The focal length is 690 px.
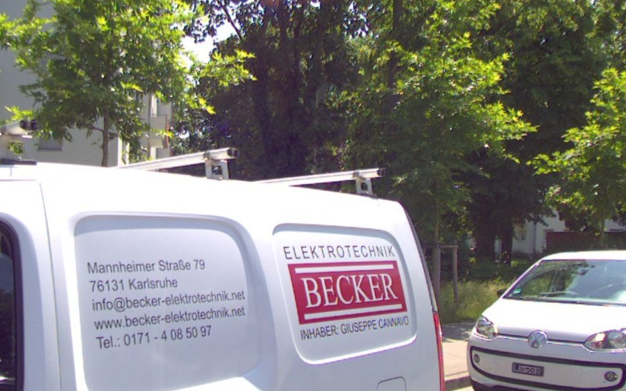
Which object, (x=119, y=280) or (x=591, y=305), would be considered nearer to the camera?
(x=119, y=280)

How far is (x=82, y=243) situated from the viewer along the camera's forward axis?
78.4 inches

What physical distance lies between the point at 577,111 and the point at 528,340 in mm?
20671

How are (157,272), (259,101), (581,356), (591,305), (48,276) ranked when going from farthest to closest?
(259,101) > (591,305) > (581,356) > (157,272) > (48,276)

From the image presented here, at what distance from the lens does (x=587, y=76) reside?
1045 inches

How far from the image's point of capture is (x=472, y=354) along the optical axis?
7255 millimetres

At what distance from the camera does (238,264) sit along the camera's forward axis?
2.50m

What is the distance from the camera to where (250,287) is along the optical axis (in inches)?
97.0

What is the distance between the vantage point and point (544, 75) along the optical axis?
26.0 metres

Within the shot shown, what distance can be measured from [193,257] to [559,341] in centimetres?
512

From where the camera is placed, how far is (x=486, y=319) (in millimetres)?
7470

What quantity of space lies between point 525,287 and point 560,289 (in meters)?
0.96

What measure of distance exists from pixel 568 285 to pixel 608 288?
418 millimetres

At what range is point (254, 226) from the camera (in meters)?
2.59

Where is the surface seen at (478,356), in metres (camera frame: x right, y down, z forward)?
(1.59, 1.54, 7.15)

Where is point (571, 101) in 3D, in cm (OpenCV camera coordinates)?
(856, -298, 2594)

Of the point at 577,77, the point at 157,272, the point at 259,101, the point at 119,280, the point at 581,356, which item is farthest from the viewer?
the point at 577,77

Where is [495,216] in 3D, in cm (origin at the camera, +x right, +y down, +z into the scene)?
(733, 90, 3064)

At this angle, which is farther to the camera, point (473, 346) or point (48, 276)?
point (473, 346)

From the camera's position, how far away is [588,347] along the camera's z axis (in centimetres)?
647

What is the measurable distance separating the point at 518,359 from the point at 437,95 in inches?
313

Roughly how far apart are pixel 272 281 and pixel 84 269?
0.81m
